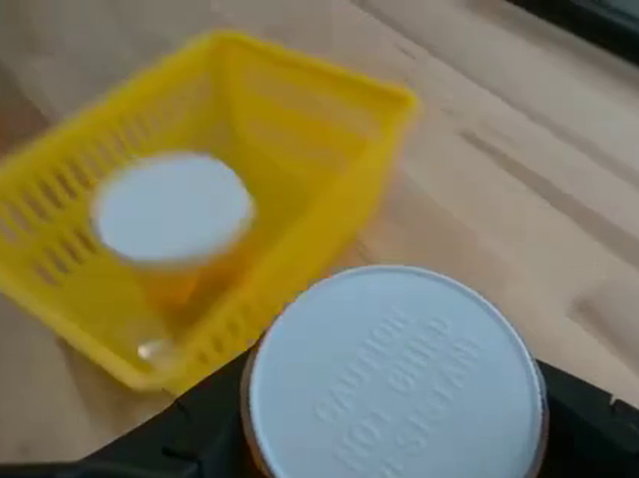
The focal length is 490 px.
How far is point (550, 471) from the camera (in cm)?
7.5
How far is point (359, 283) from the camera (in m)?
0.077
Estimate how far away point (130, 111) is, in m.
0.207
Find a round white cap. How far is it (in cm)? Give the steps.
Location: (174, 204)
Opposite edges: (96, 208), (253, 208)
Apparent size = 253 − 96 = 157 px
Real size ≈ 4.6 cm
Distance = focal length × real size ÷ apparent size = 490 × 4.6 ÷ 157 = 14.4 cm
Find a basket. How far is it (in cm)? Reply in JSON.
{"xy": [238, 100], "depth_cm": 24.8}
